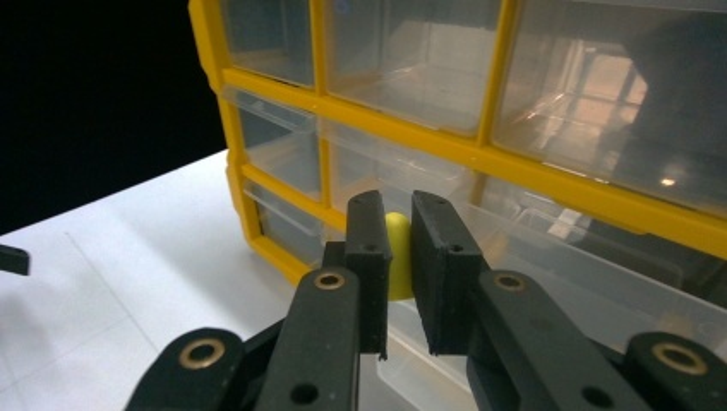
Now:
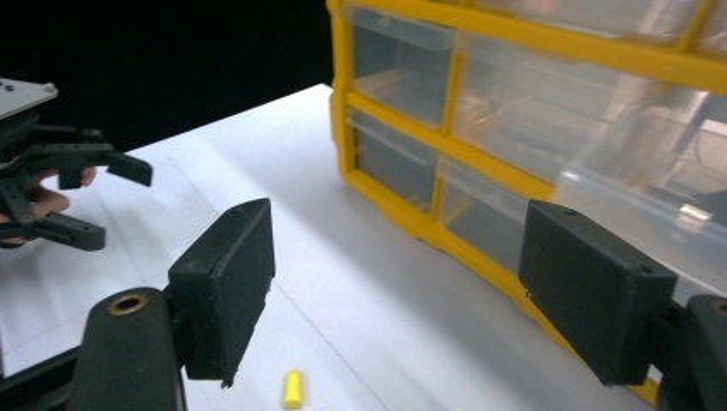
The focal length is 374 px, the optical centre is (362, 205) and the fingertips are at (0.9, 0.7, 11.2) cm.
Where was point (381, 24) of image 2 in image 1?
[256, 107]
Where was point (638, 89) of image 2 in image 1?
[460, 175]
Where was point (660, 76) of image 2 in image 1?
[471, 165]
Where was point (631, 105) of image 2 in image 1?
[459, 188]
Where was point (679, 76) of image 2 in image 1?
[483, 166]
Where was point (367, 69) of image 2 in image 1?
[259, 139]
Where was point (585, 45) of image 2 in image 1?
[413, 136]
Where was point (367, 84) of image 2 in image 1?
[261, 155]
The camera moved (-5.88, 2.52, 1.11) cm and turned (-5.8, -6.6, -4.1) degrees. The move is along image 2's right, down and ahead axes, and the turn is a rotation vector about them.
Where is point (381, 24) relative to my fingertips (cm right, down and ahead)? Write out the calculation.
In image 1: (256, 107)
Lens distortion: small
Corrected for the turn = (256, 107) rotated by (5.8, 6.6, 4.1) degrees = (307, 62)
Shift in x = 307 - 381 = -74 px
Pixels from centre = 307 - 362 = -55 px
Depth = (focal length * move right - pixels from centre * move ahead) / shift = (374 * (-5.88) - (-55) * 1.11) / (-74) = (-2199.12 - (-61.05)) / (-74) = -2138.07 / (-74) = 28.9 cm
Right of the camera = (x - centre x) * depth / focal length = (381 - 362) * 28.9 / 374 = 1.5 cm
Down from the camera = (y - centre y) * depth / focal length = (24 - 205) * 28.9 / 374 = -14.0 cm
Offset = (right, down, depth) - fingertips = (1.5, -14.0, 28.9) - (0.9, 0.7, 11.2) = (0.6, -14.7, 17.7) cm
Between the fingers? no
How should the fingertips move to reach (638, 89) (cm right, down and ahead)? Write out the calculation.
In image 1: (460, 175)
Lens distortion: small
Corrected for the turn = (460, 175) rotated by (5.8, 6.6, 4.1) degrees = (513, 144)
Shift in x = 513 - 638 = -125 px
Pixels from centre = 513 - 362 = 151 px
Depth = (focal length * move right - pixels from centre * move ahead) / shift = (374 * (-5.88) - 151 * 1.11) / (-125) = (-2199.12 - 167.61) / (-125) = -2366.73 / (-125) = 18.9 cm
Right of the camera: about 14.1 cm
Down from the camera: about -5.9 cm
Offset = (right, down, depth) - fingertips = (14.1, -5.9, 18.9) - (0.9, 0.7, 11.2) = (13.2, -6.6, 7.7) cm
Between the fingers? no
